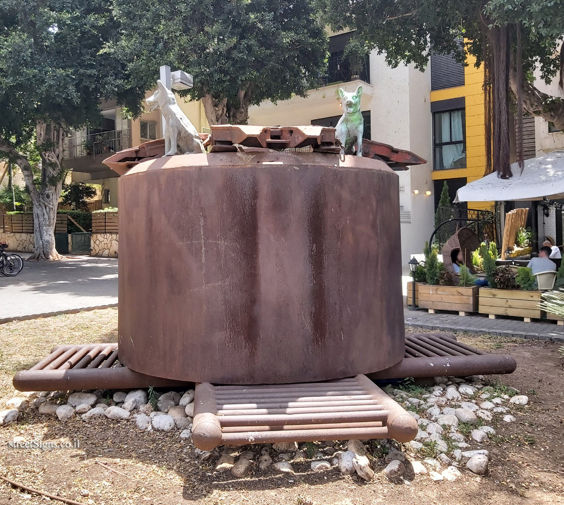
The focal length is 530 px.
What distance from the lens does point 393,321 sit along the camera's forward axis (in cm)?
486

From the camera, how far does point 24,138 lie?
21188mm

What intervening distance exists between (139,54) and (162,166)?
12.6 metres

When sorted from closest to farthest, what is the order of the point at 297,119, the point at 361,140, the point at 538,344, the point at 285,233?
the point at 285,233 → the point at 361,140 → the point at 538,344 → the point at 297,119

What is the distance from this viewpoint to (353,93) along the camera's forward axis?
513cm

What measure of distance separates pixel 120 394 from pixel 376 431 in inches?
102

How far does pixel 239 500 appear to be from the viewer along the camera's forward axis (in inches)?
127

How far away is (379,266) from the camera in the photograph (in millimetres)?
4652

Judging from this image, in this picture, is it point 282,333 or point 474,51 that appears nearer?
point 282,333

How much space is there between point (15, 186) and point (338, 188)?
31948 millimetres

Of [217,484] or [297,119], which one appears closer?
[217,484]

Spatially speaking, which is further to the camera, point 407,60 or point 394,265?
point 407,60

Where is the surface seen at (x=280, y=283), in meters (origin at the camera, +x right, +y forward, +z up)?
(-0.01, 4.26, -0.25)

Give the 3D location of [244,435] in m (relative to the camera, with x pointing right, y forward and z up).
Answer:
(-0.24, 3.45, -1.20)

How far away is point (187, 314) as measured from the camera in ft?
14.3

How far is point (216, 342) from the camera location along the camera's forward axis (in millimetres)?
4293

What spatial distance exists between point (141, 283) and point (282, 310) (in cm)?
130

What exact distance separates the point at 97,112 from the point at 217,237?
54.2 ft

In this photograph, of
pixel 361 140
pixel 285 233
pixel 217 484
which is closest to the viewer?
pixel 217 484

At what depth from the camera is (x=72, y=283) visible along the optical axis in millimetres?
14617

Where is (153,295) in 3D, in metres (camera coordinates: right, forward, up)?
(-1.11, 4.52, -0.37)

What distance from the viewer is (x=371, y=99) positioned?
19.8 meters

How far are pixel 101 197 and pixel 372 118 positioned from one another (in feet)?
61.3
